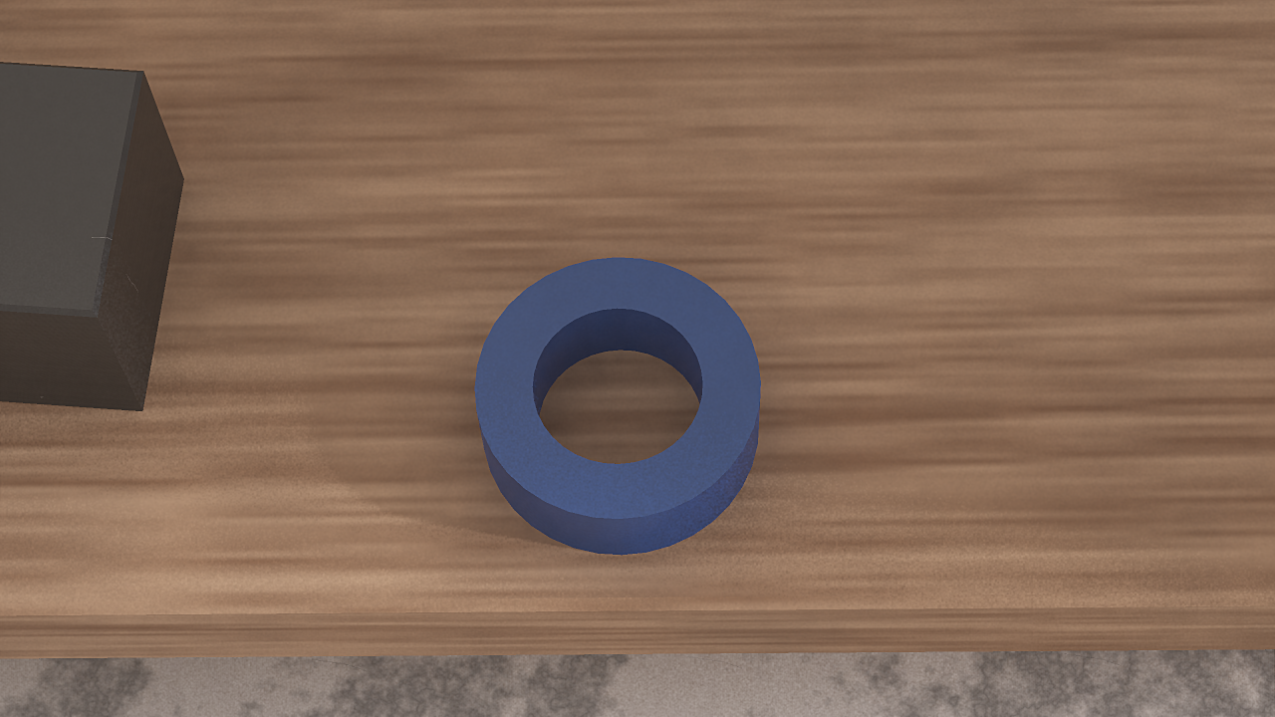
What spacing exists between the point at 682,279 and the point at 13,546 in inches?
5.44

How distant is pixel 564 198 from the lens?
54.1 centimetres

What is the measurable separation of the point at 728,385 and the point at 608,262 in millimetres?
35

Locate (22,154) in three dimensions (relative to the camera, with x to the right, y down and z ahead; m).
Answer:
(-0.114, -0.038, 0.496)

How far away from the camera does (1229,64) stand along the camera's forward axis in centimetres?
55.0

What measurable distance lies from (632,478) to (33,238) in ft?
0.388

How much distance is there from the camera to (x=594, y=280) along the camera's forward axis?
20.14 inches

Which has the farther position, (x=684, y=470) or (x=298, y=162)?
(x=298, y=162)

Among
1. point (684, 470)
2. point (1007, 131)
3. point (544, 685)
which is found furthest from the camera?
point (544, 685)

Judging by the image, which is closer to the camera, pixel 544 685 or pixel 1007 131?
pixel 1007 131

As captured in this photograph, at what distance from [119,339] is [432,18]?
105mm

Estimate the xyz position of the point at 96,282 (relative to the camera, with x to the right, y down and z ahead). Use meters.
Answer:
(-0.098, -0.014, 0.485)

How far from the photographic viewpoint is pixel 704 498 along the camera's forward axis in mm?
497

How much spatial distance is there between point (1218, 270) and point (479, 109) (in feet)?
0.501

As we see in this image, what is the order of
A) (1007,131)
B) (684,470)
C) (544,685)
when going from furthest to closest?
(544,685) > (1007,131) > (684,470)

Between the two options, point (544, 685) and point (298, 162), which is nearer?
point (298, 162)

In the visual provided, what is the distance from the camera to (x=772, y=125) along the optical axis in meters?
0.546

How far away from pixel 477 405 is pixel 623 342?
0.120 ft

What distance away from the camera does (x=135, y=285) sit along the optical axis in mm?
510

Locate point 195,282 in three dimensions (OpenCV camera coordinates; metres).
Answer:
(-0.088, -0.015, 0.535)

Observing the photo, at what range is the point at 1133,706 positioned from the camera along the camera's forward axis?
1173 mm

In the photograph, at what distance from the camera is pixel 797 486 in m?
0.513

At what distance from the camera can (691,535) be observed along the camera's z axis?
509mm
